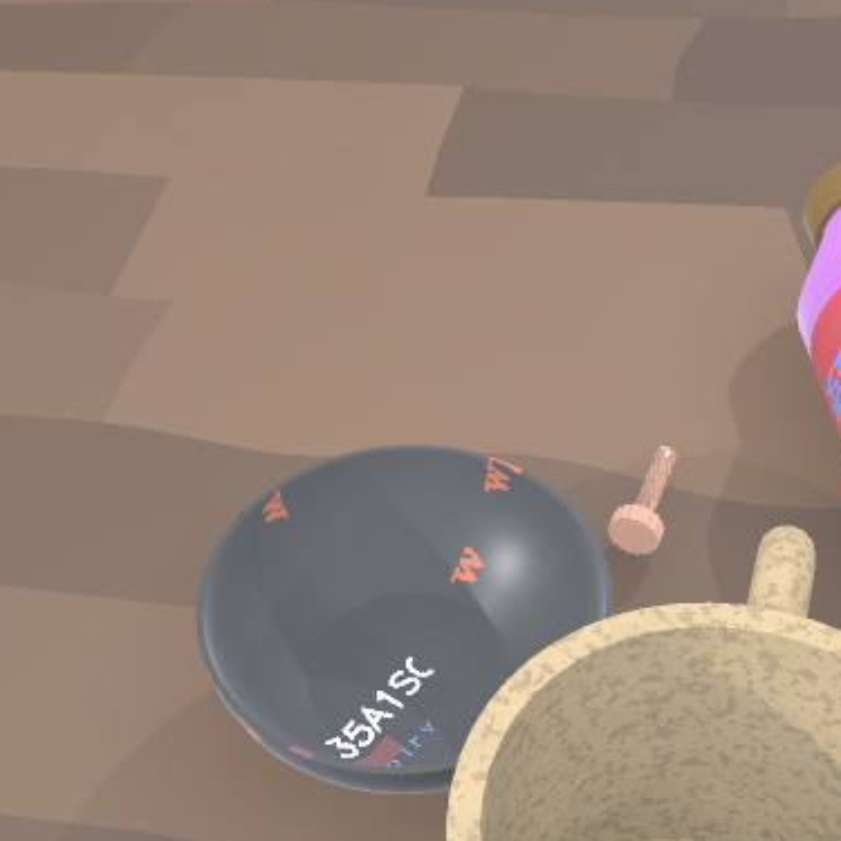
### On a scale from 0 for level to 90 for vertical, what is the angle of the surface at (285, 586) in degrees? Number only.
49

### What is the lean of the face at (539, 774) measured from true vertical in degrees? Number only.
1

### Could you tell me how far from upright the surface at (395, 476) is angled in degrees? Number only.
17

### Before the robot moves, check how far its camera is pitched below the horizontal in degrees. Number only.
44

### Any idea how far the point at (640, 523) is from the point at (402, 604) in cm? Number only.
6

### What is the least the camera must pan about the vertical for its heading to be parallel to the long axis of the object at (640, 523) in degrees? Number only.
26

